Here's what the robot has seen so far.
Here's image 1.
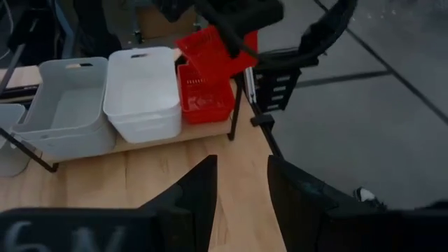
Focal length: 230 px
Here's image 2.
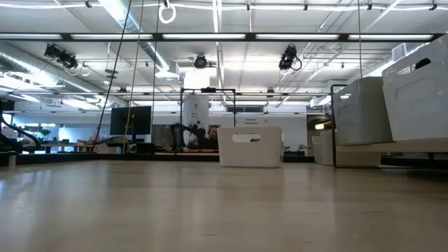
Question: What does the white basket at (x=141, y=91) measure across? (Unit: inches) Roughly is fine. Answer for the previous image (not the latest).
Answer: Approx. 6 in.

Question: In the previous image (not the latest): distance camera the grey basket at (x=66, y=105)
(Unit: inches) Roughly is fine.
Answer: Approx. 20 in.

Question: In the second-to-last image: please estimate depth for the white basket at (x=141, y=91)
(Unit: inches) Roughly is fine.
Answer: Approx. 21 in.

